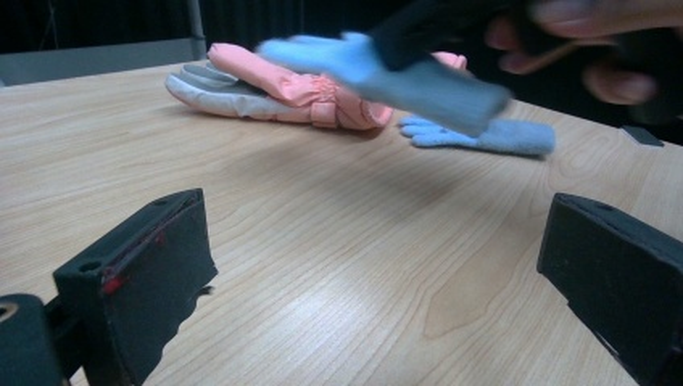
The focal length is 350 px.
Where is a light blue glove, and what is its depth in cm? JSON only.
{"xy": [516, 137], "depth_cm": 30.2}
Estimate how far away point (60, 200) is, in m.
0.211
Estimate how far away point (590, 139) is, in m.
0.345
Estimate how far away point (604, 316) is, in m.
0.073
